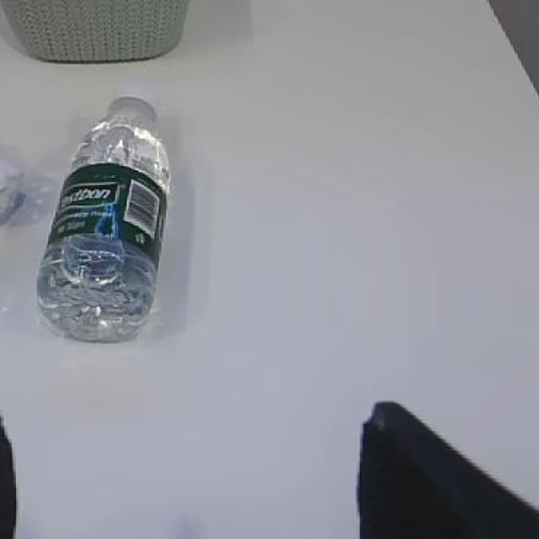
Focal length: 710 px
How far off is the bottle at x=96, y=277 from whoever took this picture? That's 35.7 centimeters.
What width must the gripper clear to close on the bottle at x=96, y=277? roughly 5.7 centimeters
